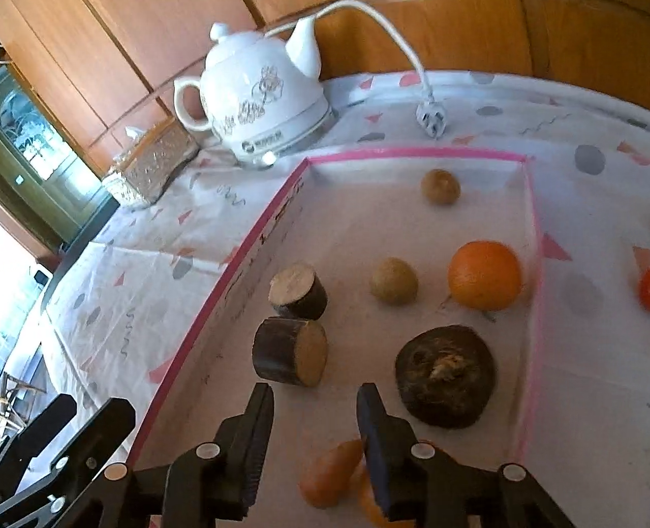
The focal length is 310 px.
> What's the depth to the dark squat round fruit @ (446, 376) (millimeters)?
Roughly 114 millimeters
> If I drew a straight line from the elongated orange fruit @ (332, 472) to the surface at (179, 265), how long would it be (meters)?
Roughly 0.263 meters
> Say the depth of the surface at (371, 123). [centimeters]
Roughly 34.8 centimeters
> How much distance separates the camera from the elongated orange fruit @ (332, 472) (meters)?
Roughly 0.112 meters
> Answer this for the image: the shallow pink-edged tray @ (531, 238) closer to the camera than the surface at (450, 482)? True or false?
False
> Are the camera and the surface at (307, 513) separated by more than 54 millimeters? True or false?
True
